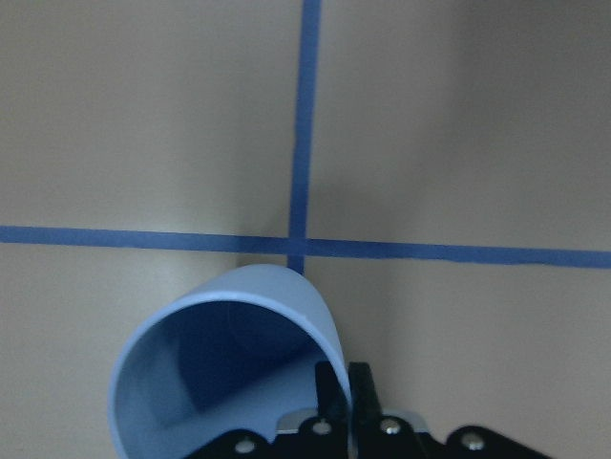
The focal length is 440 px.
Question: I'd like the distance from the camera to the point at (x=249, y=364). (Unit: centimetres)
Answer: Around 23.2 centimetres.

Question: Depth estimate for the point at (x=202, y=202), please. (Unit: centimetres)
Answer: Around 24.5 centimetres.

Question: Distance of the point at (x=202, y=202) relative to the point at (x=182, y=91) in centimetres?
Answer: Around 6.0 centimetres.

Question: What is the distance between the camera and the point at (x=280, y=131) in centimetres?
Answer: Around 23.7 centimetres.

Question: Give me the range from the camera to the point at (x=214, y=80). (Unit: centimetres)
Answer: Around 23.4 centimetres.

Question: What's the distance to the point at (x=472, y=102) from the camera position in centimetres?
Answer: Around 23.2 centimetres.

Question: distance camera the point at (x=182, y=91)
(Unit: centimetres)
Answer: Around 23.6 centimetres.

